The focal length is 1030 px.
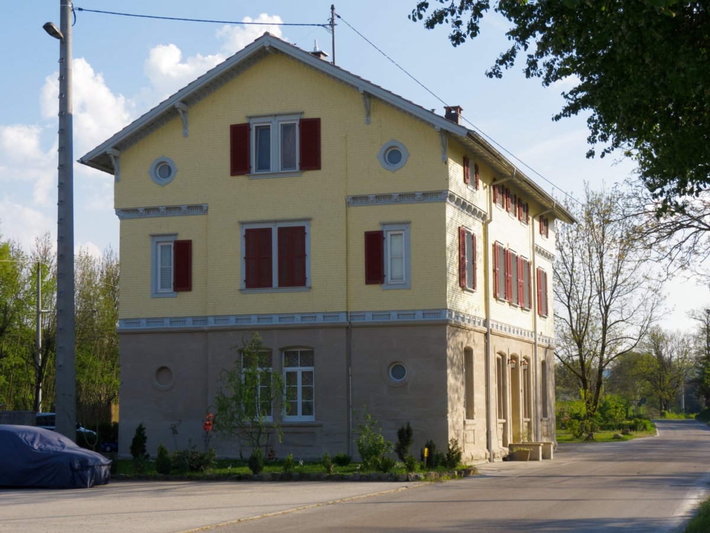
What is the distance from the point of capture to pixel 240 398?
2658cm

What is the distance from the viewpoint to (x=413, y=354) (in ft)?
95.5

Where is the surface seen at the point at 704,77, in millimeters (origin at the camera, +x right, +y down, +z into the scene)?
(4874, -2629, 14414)

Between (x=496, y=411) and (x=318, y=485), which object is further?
(x=496, y=411)

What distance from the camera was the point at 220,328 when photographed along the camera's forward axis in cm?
3044

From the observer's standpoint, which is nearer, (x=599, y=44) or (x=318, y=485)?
(x=599, y=44)

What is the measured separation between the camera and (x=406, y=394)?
29031mm

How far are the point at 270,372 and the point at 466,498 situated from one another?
941 centimetres

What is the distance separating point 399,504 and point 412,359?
1053cm

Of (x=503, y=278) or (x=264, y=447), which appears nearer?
(x=264, y=447)

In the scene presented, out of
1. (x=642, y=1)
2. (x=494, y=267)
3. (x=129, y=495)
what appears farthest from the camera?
(x=494, y=267)

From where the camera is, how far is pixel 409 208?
29641 millimetres

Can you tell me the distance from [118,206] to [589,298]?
30795mm

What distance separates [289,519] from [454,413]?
1372 centimetres

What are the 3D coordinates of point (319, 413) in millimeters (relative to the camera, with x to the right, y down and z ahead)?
(-1021, 4176, 29469)

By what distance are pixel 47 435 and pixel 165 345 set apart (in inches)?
331

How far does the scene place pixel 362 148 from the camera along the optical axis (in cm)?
3006

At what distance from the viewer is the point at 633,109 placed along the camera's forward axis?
17031 millimetres

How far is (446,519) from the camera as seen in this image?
52.4ft

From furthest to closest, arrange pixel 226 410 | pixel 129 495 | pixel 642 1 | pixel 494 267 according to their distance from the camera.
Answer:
pixel 494 267 → pixel 226 410 → pixel 129 495 → pixel 642 1

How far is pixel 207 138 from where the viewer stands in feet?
103

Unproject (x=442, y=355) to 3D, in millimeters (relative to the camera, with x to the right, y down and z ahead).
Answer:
(2457, 2490, 28891)

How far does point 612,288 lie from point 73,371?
37.4 metres
